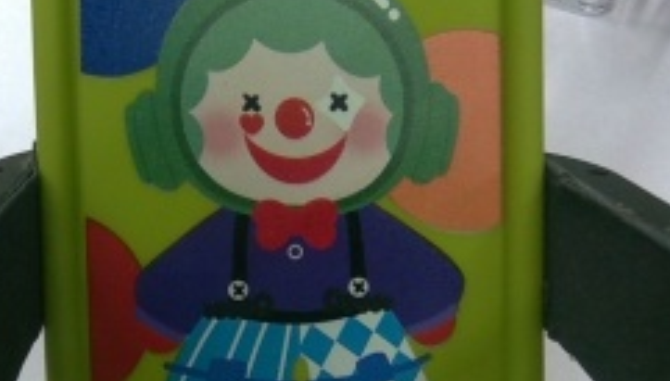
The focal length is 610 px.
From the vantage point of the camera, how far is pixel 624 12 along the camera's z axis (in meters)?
0.28

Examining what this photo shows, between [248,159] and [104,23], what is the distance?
0.03 meters

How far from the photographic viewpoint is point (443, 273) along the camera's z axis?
8.8 cm

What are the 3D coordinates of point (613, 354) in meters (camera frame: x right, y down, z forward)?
(0.032, 0.019, 0.079)

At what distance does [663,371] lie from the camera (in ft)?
0.23

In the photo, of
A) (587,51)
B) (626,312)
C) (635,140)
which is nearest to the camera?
(626,312)

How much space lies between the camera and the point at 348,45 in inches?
3.17

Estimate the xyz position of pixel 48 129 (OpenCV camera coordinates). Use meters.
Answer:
(-0.038, -0.008, 0.076)

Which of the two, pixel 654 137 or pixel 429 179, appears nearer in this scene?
pixel 429 179

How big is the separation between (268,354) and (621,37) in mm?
240

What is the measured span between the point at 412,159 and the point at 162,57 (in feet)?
0.12

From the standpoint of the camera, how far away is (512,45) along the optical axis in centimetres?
8.4

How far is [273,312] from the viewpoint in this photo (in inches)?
3.32

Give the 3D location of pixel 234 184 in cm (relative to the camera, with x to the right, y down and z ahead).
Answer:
(-1.4, -0.1, 8.1)

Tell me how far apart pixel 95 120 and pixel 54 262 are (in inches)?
0.80

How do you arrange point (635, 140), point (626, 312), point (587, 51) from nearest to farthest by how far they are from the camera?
point (626, 312), point (635, 140), point (587, 51)

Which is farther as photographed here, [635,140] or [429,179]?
[635,140]

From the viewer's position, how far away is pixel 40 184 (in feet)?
0.25

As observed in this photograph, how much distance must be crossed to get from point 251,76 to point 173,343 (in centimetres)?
3.8

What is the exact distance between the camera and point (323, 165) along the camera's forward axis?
8.3 cm

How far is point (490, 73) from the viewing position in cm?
8.5

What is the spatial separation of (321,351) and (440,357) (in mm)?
17
